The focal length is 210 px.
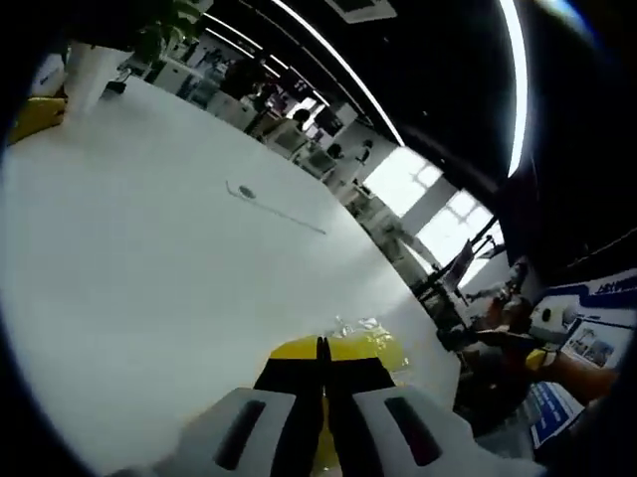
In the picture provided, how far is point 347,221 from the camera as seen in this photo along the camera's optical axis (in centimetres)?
94.2

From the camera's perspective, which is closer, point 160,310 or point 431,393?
point 160,310

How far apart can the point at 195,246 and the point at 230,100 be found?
2662 mm

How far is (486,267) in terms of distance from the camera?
3.561 metres

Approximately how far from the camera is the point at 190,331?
13.9 centimetres

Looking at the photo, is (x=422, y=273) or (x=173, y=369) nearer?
(x=173, y=369)

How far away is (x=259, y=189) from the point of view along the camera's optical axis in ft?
1.541

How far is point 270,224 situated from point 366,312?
25.6 cm

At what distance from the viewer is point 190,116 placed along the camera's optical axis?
0.497m

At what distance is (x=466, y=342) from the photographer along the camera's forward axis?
544 mm

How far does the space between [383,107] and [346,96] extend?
203.2 cm

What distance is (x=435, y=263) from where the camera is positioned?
14.013ft

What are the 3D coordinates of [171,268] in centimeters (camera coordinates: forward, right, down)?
(16.6, -14.8, 2.9)

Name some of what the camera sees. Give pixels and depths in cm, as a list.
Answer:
- round block (384, 349): 26.6 cm

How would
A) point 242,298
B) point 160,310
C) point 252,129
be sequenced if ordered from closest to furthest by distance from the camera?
point 160,310, point 242,298, point 252,129

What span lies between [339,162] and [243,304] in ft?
11.206

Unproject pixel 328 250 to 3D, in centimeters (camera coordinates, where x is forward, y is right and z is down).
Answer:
(49.9, 1.5, 2.7)

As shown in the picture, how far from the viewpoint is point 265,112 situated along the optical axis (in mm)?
2745
